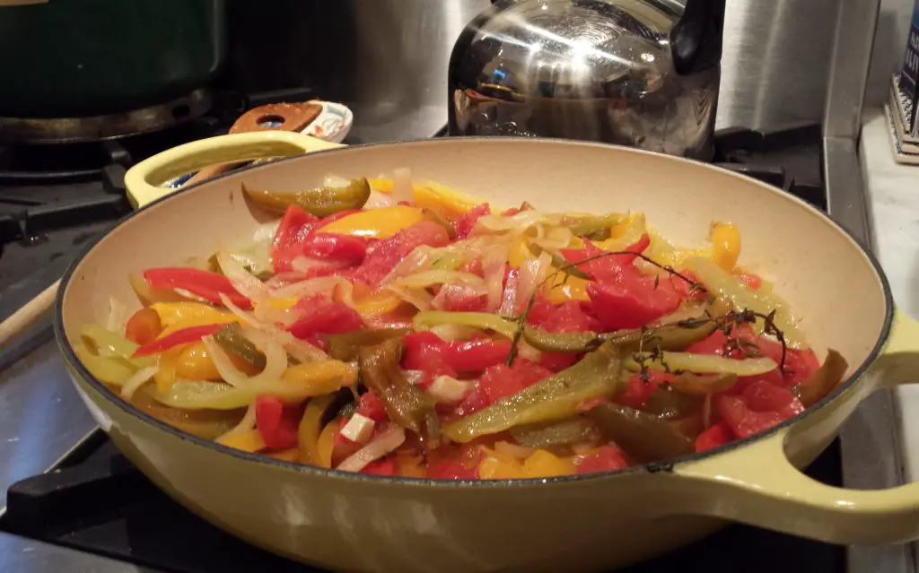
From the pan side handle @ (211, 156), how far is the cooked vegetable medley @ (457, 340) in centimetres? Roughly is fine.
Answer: Around 20 cm, point to point.
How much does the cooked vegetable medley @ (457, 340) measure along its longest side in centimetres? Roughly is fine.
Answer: I'd say 26 cm.
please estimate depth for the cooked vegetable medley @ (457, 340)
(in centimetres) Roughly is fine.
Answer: Roughly 46 cm.
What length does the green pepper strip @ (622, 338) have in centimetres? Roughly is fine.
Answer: 6 cm.
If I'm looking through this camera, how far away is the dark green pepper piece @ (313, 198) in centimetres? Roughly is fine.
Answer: That's 58 cm.
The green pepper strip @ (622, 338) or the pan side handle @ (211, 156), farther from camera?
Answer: The pan side handle is further.
